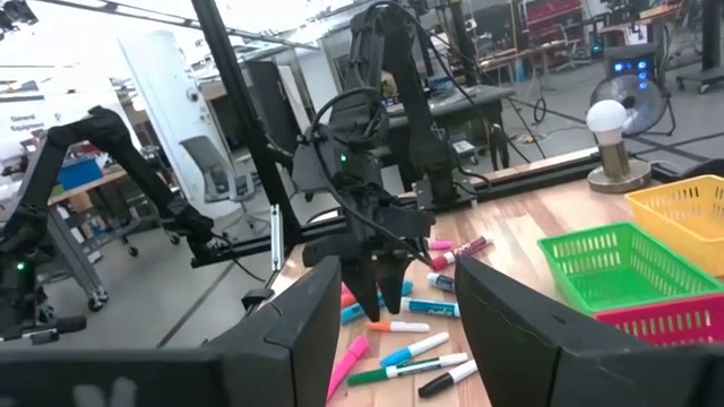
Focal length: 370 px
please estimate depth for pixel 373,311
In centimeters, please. 43.0 cm
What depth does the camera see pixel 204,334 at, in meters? 2.197 m
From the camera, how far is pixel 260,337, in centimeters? 6.1 cm
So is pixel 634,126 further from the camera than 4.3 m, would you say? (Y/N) N
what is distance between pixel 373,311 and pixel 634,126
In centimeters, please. 350.9 cm
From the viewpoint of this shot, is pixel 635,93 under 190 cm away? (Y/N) N
